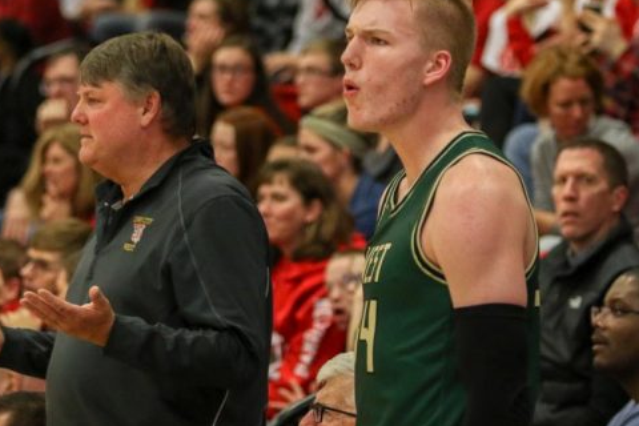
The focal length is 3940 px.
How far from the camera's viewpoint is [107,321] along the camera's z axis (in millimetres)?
8732

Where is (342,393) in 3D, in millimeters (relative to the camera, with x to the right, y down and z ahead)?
(56, 435, 9491)

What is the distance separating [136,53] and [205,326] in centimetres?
83

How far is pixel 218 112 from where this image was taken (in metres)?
20.8

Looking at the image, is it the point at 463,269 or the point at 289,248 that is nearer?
the point at 463,269

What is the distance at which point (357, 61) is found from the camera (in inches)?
299

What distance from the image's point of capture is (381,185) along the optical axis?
18575 mm

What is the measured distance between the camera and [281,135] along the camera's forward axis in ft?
66.2

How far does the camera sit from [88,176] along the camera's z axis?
18.8m

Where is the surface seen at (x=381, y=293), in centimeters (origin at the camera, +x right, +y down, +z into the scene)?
(12, 15, 739)

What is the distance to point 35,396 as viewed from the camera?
38.9 feet

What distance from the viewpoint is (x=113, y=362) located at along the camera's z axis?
9504mm

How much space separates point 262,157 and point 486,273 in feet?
38.5

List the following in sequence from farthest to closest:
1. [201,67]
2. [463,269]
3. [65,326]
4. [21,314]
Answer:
[201,67]
[21,314]
[65,326]
[463,269]

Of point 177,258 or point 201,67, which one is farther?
point 201,67

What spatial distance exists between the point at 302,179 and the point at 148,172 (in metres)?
6.67

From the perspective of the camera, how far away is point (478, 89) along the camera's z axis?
20983mm

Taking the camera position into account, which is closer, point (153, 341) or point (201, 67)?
point (153, 341)

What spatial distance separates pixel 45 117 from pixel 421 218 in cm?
1429

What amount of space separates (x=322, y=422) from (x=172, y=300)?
48cm

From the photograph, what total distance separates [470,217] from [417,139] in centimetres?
45

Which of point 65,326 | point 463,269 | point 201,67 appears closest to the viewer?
point 463,269

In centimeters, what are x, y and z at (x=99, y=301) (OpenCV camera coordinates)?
(-48, 19, 866)
